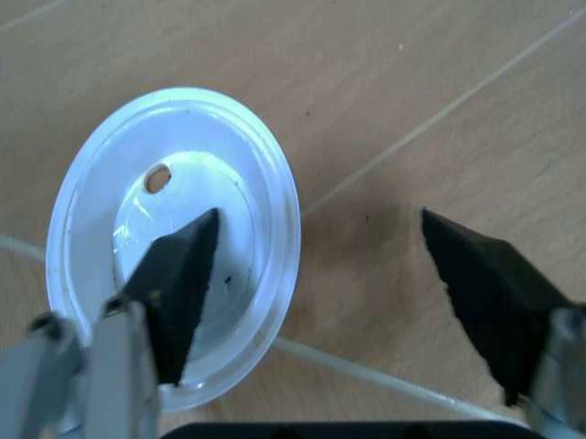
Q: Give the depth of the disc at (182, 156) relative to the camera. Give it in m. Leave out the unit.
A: 0.149
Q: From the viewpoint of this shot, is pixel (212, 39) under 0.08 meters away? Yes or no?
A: No
